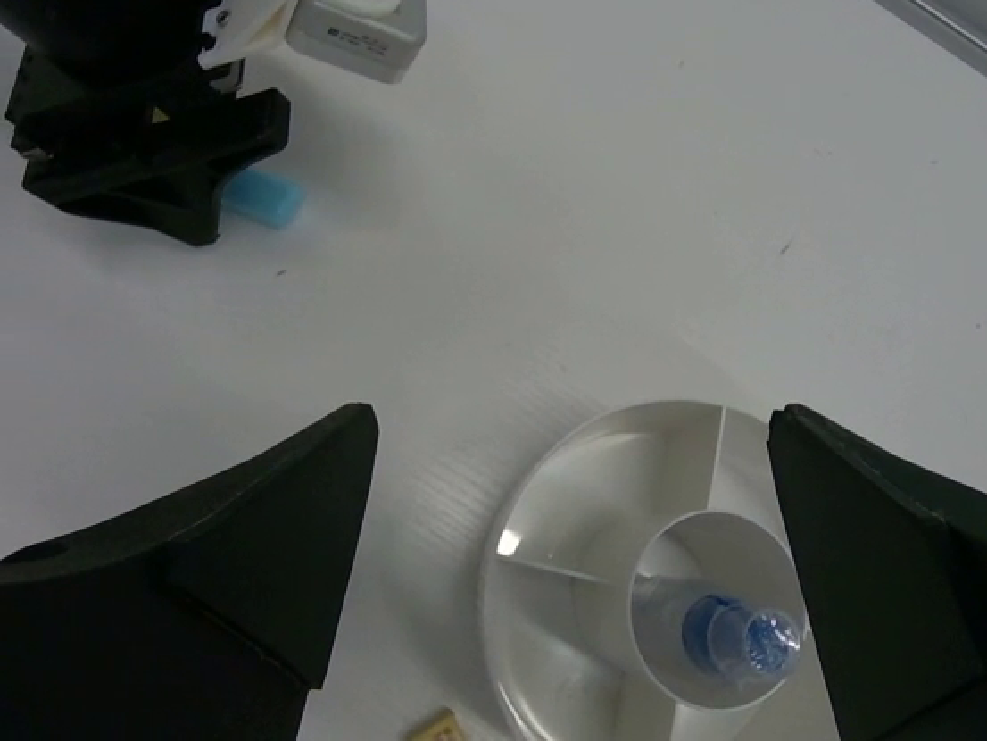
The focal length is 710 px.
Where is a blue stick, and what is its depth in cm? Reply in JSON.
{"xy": [268, 202], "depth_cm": 34.0}
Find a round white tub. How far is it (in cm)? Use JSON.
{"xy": [572, 599], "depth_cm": 31.3}
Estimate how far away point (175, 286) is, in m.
0.335
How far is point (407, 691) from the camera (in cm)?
30.3
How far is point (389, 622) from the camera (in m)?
0.310
